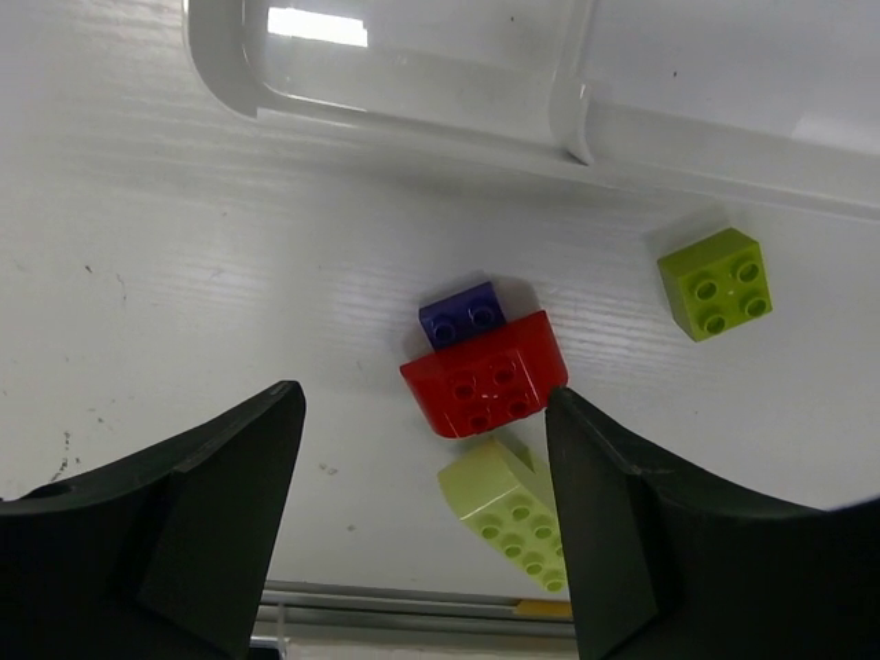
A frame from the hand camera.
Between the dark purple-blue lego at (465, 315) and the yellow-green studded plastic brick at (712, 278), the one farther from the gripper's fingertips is the yellow-green studded plastic brick.
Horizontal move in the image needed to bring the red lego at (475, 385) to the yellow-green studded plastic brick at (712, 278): right.
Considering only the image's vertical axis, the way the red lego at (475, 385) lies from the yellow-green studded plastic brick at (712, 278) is down.
